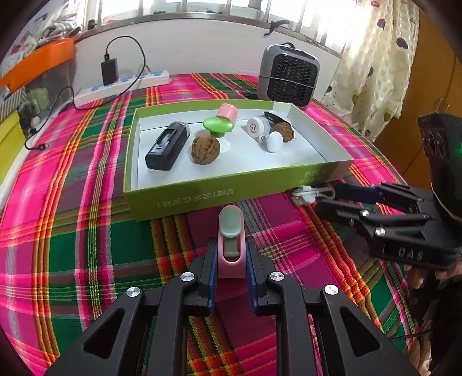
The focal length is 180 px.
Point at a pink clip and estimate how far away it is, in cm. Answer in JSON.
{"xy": [228, 269], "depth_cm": 10.2}
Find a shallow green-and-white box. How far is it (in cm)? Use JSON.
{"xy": [244, 173], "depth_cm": 12.7}
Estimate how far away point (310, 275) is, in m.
0.121
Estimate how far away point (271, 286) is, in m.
0.074
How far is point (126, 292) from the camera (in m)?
0.061
